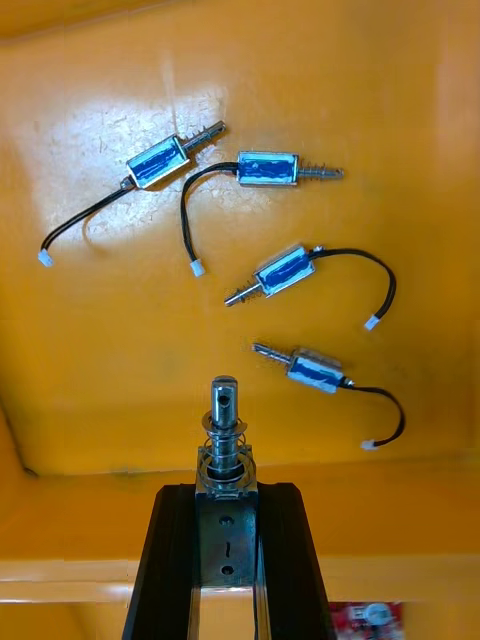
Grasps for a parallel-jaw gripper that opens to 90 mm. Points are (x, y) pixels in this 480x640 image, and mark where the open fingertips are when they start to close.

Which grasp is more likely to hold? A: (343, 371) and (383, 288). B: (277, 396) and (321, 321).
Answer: B

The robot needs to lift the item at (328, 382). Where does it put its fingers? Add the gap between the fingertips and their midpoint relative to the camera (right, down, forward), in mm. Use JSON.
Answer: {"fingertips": [[300, 393], [324, 338]], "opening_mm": 38, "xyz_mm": [48, 33, 232]}

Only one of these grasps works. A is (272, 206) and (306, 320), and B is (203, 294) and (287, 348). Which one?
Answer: A

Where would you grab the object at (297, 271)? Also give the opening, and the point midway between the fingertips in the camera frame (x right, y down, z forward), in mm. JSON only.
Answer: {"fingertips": [[272, 233], [299, 297]], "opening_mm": 39, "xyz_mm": [31, -24, 217]}

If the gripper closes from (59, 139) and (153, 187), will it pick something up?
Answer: No

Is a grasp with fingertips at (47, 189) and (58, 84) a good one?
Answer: No

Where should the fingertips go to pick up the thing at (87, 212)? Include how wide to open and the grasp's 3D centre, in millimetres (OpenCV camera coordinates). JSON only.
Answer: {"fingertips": [[39, 220], [106, 247]], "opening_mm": 41, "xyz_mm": [-88, -42, 218]}

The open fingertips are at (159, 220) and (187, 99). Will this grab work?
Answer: Yes

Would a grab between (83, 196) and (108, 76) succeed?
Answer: No

